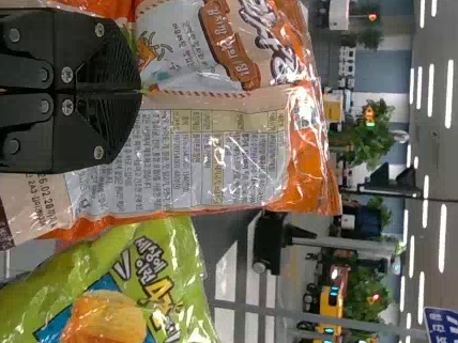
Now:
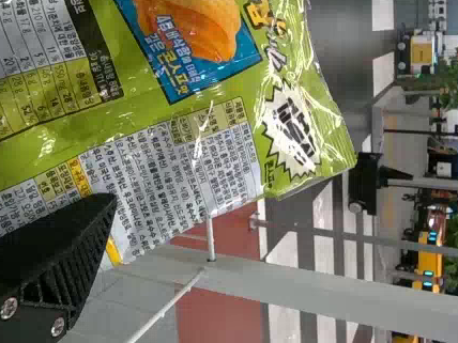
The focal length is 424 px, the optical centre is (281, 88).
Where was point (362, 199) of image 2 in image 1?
[266, 258]
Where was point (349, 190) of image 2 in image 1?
[254, 249]
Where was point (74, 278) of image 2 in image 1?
out of view
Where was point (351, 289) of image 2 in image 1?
out of view
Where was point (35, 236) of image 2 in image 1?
out of view
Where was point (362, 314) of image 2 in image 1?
out of view
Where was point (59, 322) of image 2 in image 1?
out of view
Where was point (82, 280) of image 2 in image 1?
out of view
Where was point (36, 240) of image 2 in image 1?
out of view
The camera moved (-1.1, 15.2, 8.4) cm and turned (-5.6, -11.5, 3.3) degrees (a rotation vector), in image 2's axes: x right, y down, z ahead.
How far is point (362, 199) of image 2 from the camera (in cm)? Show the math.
In image 1: (266, 258)
Lens distortion: small
Without the rotation = (266, 258) rotated by (5.6, 11.5, -3.3) degrees = (359, 212)
Shift in y = 212 - 199 = 13 px
Pixels from centre = 212 - 88 = 124 px
Depth = (focal length * move down - pixels from centre * move ahead) / shift = (424 * 15.2 - 124 * 8.4) / 13 = (6444.8 - 1041.6) / 13 = 5403.2 / 13 = 415.6 cm
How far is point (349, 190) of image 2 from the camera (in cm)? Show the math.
In image 1: (254, 249)
Lens distortion: small
Without the rotation = (254, 249) rotated by (5.6, 11.5, -3.3) degrees = (347, 203)
Shift in y = 203 - 190 = 13 px
Pixels from centre = 203 - 88 = 115 px
Depth = (focal length * move down - pixels from centre * move ahead) / shift = (424 * 15.2 - 115 * 8.4) / 13 = (6444.8 - 966) / 13 = 5478.8 / 13 = 421.4 cm
